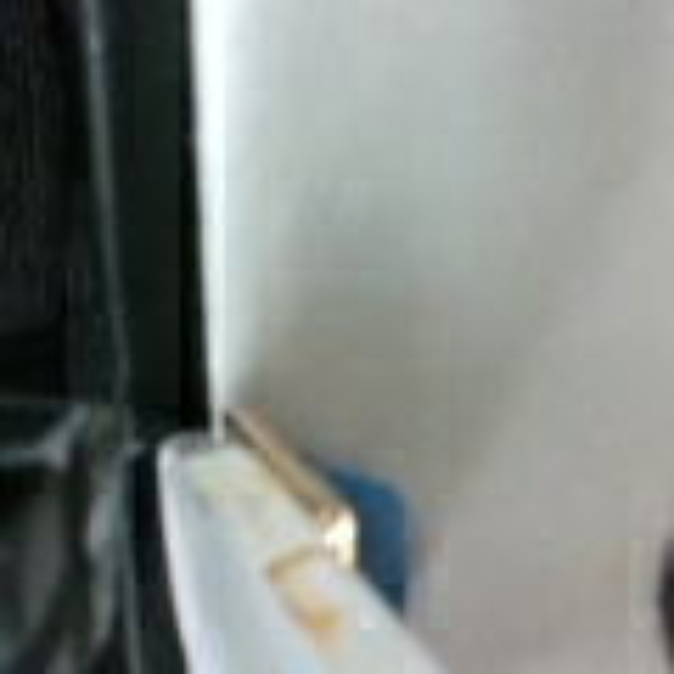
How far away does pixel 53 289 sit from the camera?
0.173 m

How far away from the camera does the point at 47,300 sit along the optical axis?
0.569 feet

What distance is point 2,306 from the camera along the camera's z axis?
0.553 ft

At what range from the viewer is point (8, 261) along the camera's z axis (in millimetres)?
164

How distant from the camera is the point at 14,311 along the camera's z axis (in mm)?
170
